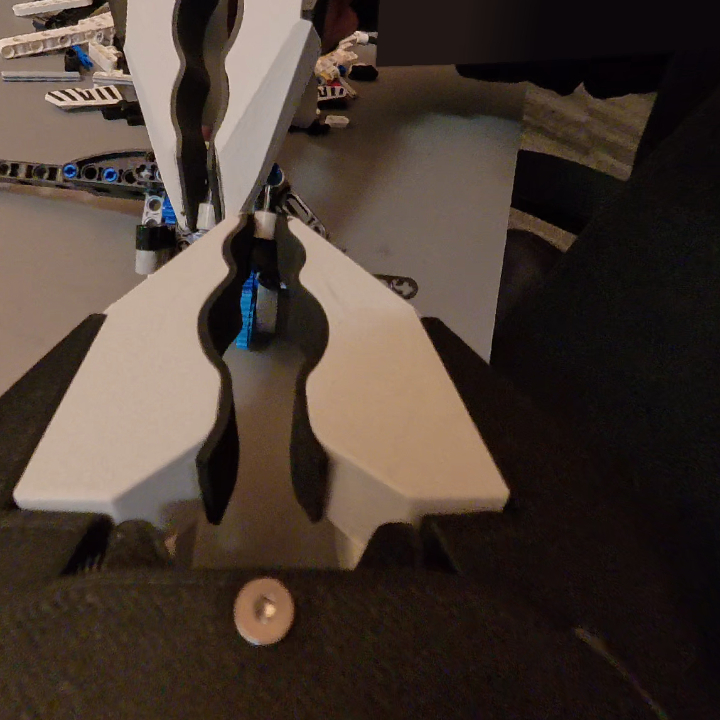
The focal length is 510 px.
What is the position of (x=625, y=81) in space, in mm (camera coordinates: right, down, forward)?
(169, -184, 336)

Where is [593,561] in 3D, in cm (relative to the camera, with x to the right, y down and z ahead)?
(2.5, 2.2, 6.9)

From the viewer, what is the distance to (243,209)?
143 millimetres

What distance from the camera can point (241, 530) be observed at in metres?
0.170

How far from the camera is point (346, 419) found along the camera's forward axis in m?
0.078

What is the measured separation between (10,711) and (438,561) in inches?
1.79

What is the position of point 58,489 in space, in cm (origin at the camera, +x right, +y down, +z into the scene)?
(-3.9, 1.6, 6.3)

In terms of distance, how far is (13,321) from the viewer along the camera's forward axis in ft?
0.546

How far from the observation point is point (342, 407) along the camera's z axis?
0.080m

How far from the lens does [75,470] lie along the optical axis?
6.6 cm

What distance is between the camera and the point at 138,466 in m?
0.067

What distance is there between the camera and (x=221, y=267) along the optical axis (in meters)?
0.103

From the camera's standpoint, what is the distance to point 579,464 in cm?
7.9
